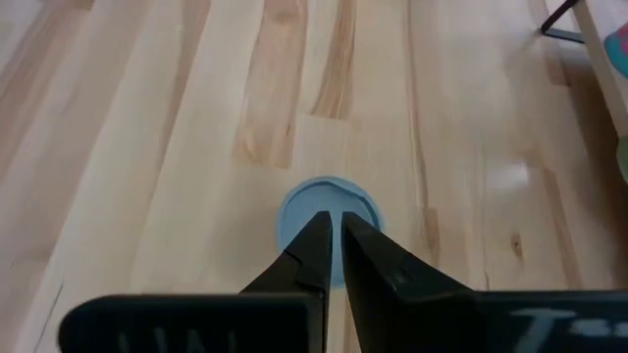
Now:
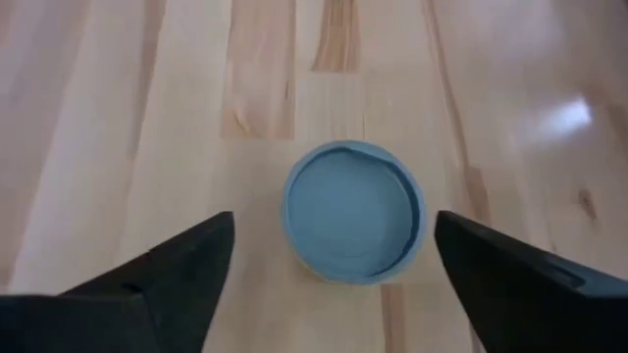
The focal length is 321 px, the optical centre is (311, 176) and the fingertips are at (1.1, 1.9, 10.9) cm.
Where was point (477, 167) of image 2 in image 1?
[434, 208]
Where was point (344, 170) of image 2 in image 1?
[327, 199]
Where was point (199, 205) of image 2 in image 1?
[209, 214]
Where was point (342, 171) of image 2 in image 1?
[326, 200]
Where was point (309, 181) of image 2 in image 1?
[299, 205]
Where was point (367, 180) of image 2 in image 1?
[343, 209]
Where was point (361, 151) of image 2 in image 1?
[341, 186]
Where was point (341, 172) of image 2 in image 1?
[325, 200]
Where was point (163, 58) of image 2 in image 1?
[191, 90]
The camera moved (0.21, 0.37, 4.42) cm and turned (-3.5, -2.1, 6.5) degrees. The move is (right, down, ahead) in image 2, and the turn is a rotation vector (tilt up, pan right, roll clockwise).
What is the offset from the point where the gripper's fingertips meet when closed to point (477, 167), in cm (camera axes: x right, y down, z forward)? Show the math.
Match in image 1: (434, 208)
Lens distortion: small
With the camera's turn undone = (434, 208) rotated by (3.5, 2.1, -6.5) degrees = (449, 174)
Parallax in x = 449 - 477 = -28 px
Pixels from centre = 449 - 311 = 138 px
Depth = (focal length · move right - pixels from centre · move ahead) / parallax = (321 · 0.21 - 138 · 4.42) / (-28) = (67.41 - 609.96) / (-28) = -542.55 / (-28) = 19.4 cm
Right of the camera = (x - centre x) · depth / focal length = (477 - 311) · 19.4 / 321 = 10.0 cm
Down from the camera = (y - centre y) · depth / focal length = (167 - 176) · 19.4 / 321 = -0.5 cm
Offset = (right, down, depth) - fingertips = (10.0, -0.5, 19.4) - (1.1, 1.9, 10.9) = (8.9, -2.4, 8.5) cm
Between the fingers? no
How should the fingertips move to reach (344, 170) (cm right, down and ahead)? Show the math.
Match in image 1: (327, 199)
Lens distortion: small
With the camera's turn undone = (327, 199) rotated by (3.5, 2.1, -6.5) degrees = (340, 177)
Parallax in y = 177 - 170 = 7 px, too small to triangulate
Depth by eye ≈ 15.1 cm
Right of the camera = (x - centre x) · depth / focal length = (344 - 311) · 15.1 / 321 = 1.6 cm
Down from the camera = (y - centre y) · depth / focal length = (170 - 176) · 15.1 / 321 = -0.3 cm
Offset = (right, down, depth) - fingertips = (1.6, -0.3, 15.1) - (1.1, 1.9, 10.9) = (0.5, -2.2, 4.2) cm
Between the fingers? no
